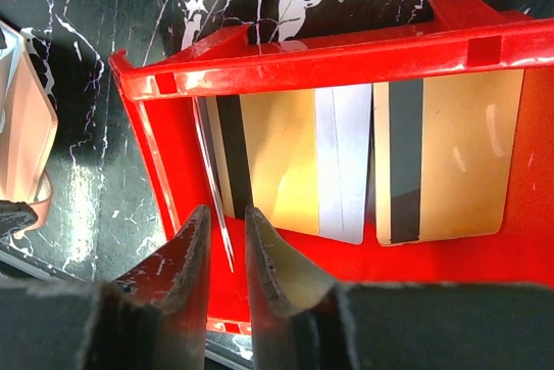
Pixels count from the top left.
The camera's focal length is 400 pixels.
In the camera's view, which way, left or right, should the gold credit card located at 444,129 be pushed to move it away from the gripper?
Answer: Right.
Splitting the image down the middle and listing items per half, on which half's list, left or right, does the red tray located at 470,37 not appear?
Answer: Left.
